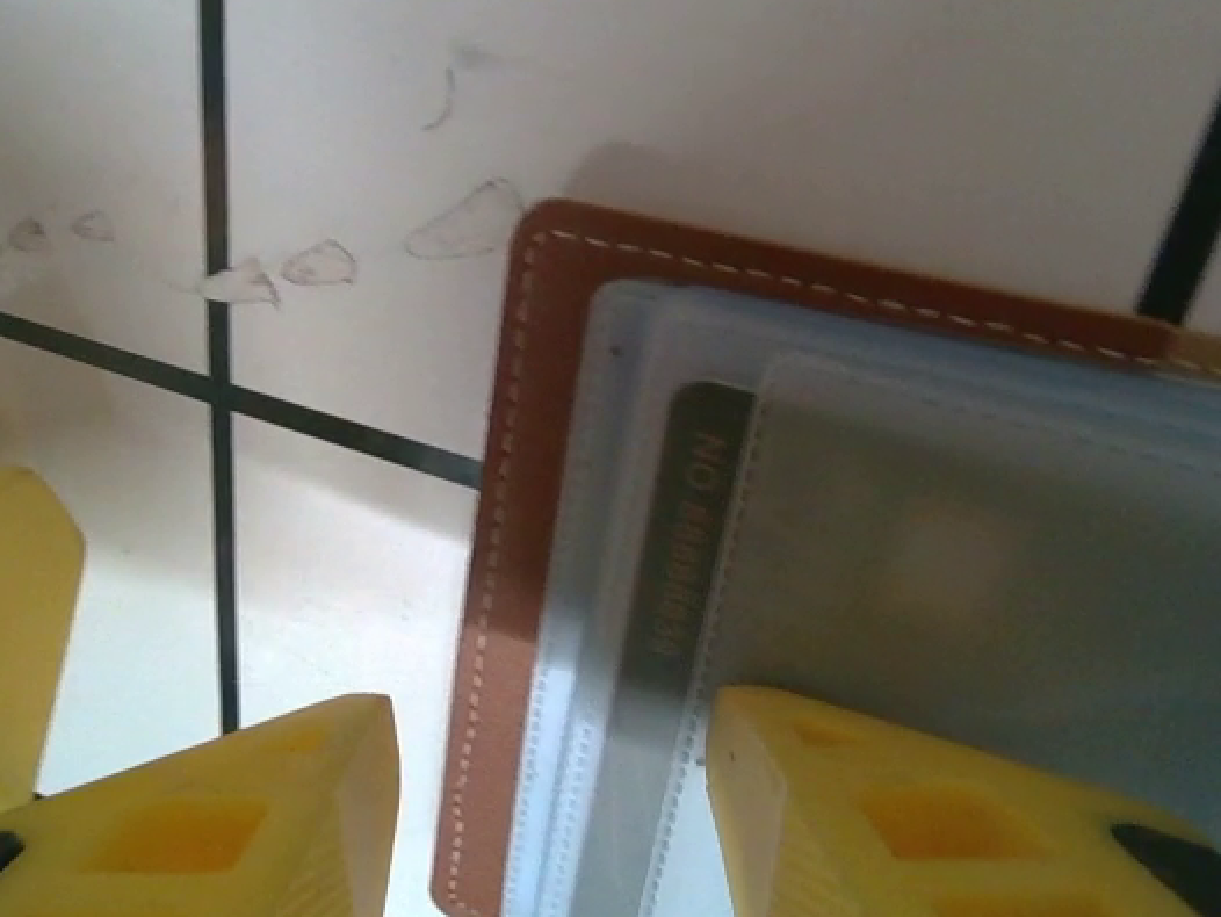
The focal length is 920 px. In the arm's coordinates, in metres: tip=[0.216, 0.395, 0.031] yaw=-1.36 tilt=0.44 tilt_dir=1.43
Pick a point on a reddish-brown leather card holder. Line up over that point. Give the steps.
Reddish-brown leather card holder: pixel (516, 532)
Going straight down, the gripper lands at: (577, 710)
Gap right in the image: about -0.010 m
Gap up in the image: about 0.017 m
Image right, in the arm's axes = (cos(yaw), sin(yaw)) = (cos(-1.36), sin(-1.36)) = (0.209, -0.978)
Image up, in the arm's axes = (-sin(yaw), cos(yaw)) = (0.978, 0.209)
Move = gap right * image right + gap up * image up = -0.010 * (0.209, -0.978) + 0.017 * (0.978, 0.209) = (0.015, 0.013) m
New position = tip + move = (0.216, 0.395) + (0.015, 0.013) = (0.231, 0.408) m
Distance to move = sqrt(0.015^2 + 0.013^2) = 0.01985 m
Lined up to begin with (within 0.02 m)? 0.01985 < 0.02, so yes
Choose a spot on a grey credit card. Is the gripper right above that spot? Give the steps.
Grey credit card: pixel (957, 579)
Going straight down, the gripper lands at: (577, 710)
Gap right in the image: about 0.035 m
Gap up in the image: about 0.023 m
Image right, in the arm's axes = (cos(yaw), sin(yaw)) = (cos(-1.36), sin(-1.36)) = (0.209, -0.978)
Image up, in the arm's axes = (-sin(yaw), cos(yaw)) = (0.978, 0.209)
Move = gap right * image right + gap up * image up = 0.035 * (0.209, -0.978) + 0.023 * (0.978, 0.209) = (0.030, -0.029) m
New position = tip + move = (0.216, 0.395) + (0.030, -0.029) = (0.246, 0.366) m
Distance to move = sqrt(0.030^2 + (-0.029)^2) = 0.042 m
Lined up (within 0.02 m)? 0.042 >= 0.02, so no
